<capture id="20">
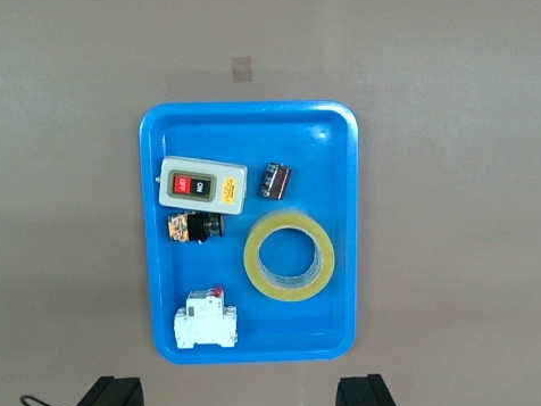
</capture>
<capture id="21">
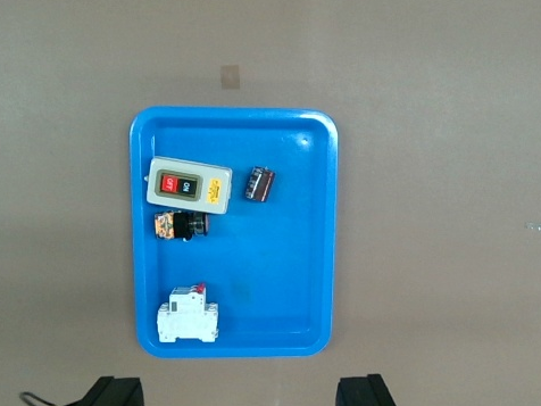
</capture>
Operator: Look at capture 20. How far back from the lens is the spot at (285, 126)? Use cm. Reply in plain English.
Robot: I'd say 56.6 centimeters.
